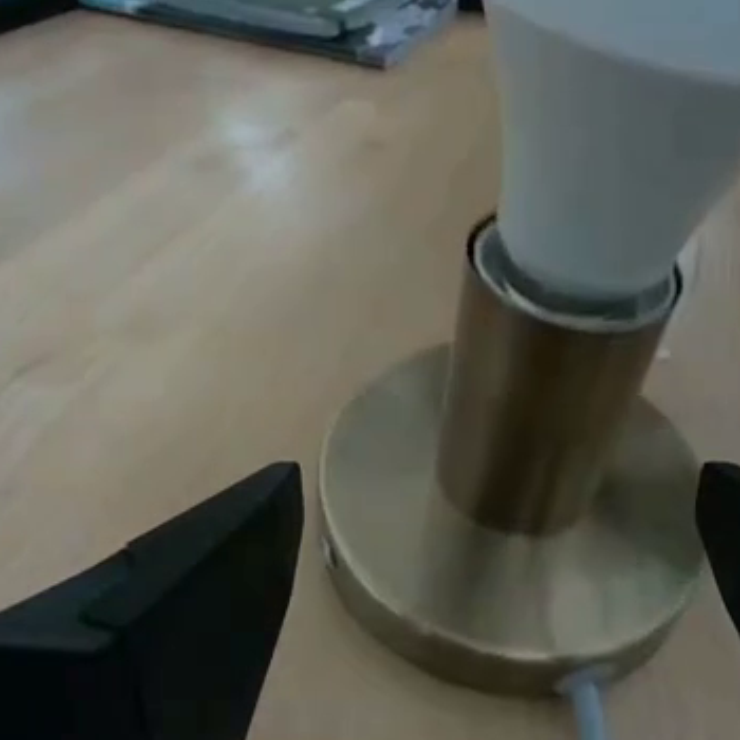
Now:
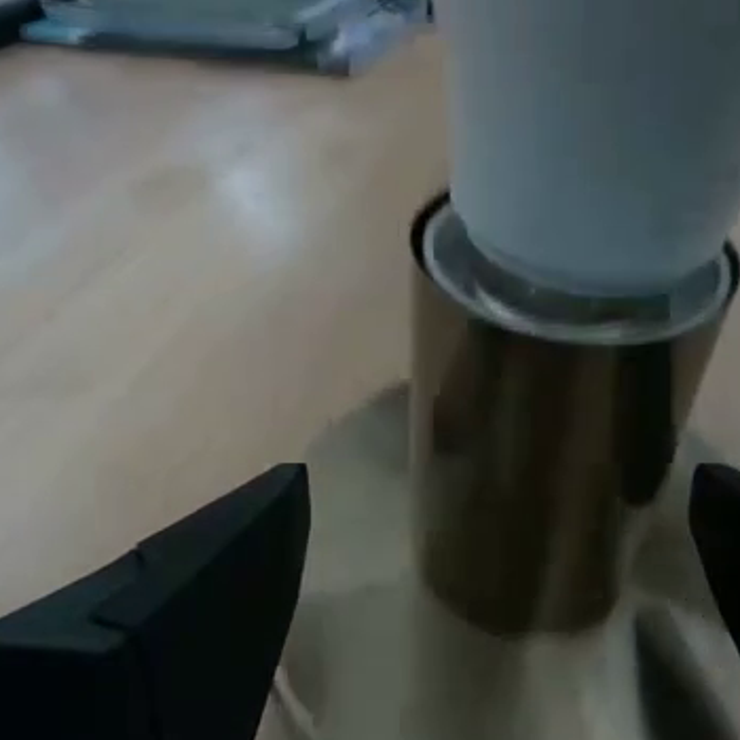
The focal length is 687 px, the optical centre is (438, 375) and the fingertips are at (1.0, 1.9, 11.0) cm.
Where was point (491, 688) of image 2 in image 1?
[479, 571]
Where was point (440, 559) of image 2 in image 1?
[454, 475]
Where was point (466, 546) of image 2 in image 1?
[477, 466]
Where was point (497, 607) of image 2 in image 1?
[490, 516]
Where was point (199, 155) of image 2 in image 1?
[243, 136]
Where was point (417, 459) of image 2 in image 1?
[448, 404]
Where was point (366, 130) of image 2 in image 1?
[400, 122]
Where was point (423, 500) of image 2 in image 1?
[449, 434]
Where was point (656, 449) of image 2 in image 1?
[615, 408]
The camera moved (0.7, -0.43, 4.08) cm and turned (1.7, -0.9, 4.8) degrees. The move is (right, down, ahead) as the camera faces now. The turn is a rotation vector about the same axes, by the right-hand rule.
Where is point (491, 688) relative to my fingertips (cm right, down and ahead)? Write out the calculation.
Same point in image 1: (479, 571)
Lens distortion: small
Without the rotation = (479, 571) rotated by (-1.7, 0.9, -4.8) degrees = (508, 589)
Disparity in y = 589 - 688 = -99 px
Pixels from centre = 589 - 375 = 214 px
Depth = (focal length * move down - pixels from centre * move ahead) / disparity = (687 * (-0.43) - 214 * 4.08) / (-99) = (-295.41 - 873.12) / (-99) = -1168.53 / (-99) = 11.8 cm
Right of the camera = (x - centre x) * depth / focal length = (491 - 438) * 11.8 / 687 = 0.9 cm
Down from the camera = (y - centre y) * depth / focal length = (688 - 375) * 11.8 / 687 = 5.4 cm
From the fingertips = (right, down, depth) - fingertips = (0.9, 5.4, 11.8) - (1.0, 1.9, 11.0) = (-0.1, 3.5, 0.8) cm
Would closing now pinch that exact spot? no
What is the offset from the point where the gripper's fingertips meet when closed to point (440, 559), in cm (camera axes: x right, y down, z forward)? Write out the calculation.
Same point in image 1: (454, 475)
Lens distortion: small
Without the rotation = (454, 475) rotated by (-1.7, 0.9, -4.8) degrees = (474, 494)
Disparity in y = 494 - 559 = -65 px
Pixels from centre = 494 - 375 = 119 px
Depth = (focal length * move down - pixels from centre * move ahead) / disparity = (687 * (-0.43) - 119 * 4.08) / (-65) = (-295.41 - 485.52) / (-65) = -780.93 / (-65) = 12.0 cm
Right of the camera = (x - centre x) * depth / focal length = (440 - 438) * 12.0 / 687 = 0.0 cm
Down from the camera = (y - centre y) * depth / focal length = (559 - 375) * 12.0 / 687 = 3.2 cm
From the fingertips = (right, down, depth) - fingertips = (0.0, 3.2, 12.0) - (1.0, 1.9, 11.0) = (-1.0, 1.3, 1.0) cm
Would closing now pinch that exact spot? maybe
